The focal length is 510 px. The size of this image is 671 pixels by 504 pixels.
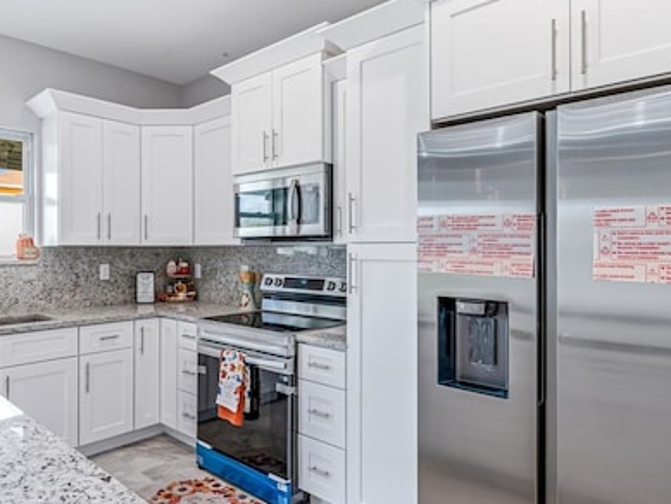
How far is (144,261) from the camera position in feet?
13.3

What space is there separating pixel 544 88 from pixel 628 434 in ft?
3.55

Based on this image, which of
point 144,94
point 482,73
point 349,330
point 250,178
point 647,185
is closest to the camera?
point 647,185

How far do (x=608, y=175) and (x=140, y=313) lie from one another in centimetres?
284

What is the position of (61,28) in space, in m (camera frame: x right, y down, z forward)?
(-1.79, -1.46, 3.11)

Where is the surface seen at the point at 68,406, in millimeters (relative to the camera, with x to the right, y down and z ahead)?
(-1656, 958, 2967)

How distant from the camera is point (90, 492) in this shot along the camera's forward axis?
0.89m

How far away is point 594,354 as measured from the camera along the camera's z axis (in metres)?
1.68

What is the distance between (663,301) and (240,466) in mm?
2180

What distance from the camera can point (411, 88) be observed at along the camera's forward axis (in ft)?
7.45

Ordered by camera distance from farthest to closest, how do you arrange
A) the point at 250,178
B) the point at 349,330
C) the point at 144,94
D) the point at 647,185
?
the point at 144,94 > the point at 250,178 > the point at 349,330 > the point at 647,185

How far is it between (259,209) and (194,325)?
89 centimetres

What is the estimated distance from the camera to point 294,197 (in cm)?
281

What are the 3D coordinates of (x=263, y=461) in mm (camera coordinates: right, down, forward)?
(-402, 1128, 2746)

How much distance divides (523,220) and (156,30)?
266 cm

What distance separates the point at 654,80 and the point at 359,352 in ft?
4.86

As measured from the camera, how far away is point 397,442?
2312 millimetres

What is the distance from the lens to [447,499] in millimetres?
1956

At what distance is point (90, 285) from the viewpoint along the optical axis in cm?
367

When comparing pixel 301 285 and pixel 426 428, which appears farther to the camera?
pixel 301 285

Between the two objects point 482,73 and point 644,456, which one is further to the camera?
point 482,73

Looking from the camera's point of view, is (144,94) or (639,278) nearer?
(639,278)

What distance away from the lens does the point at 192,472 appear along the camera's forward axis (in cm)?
303
